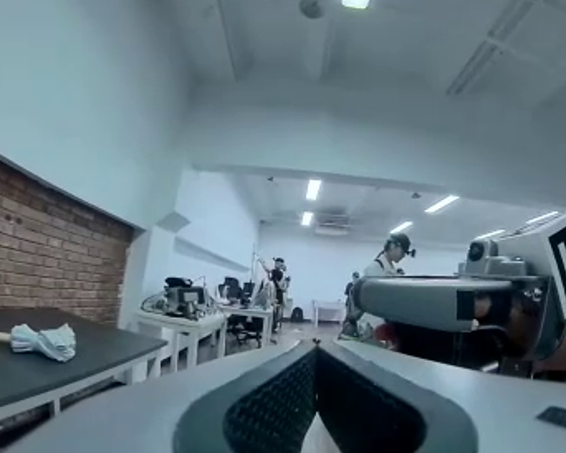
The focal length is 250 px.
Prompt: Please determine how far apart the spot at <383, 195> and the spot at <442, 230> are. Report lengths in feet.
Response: 5.8 feet.

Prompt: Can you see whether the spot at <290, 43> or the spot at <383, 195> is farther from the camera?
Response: The spot at <383, 195>.

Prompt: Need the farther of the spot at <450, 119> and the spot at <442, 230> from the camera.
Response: The spot at <442, 230>.

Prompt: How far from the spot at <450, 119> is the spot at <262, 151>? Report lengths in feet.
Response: 7.0 feet.

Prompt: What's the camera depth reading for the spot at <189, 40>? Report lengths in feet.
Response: 6.6 feet.

